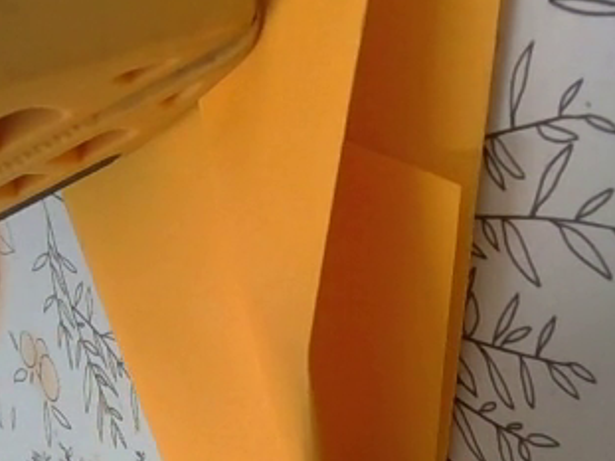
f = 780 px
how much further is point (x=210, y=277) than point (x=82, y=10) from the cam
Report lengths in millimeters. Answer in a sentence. Point (x=210, y=277) is farther by 40 mm.
